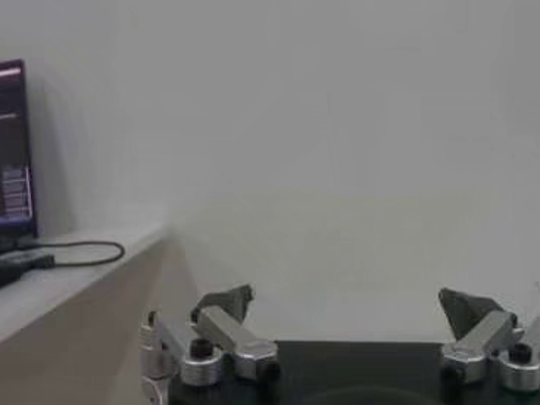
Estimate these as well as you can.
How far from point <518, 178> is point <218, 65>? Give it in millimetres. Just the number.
426
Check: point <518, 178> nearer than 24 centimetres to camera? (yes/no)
No.
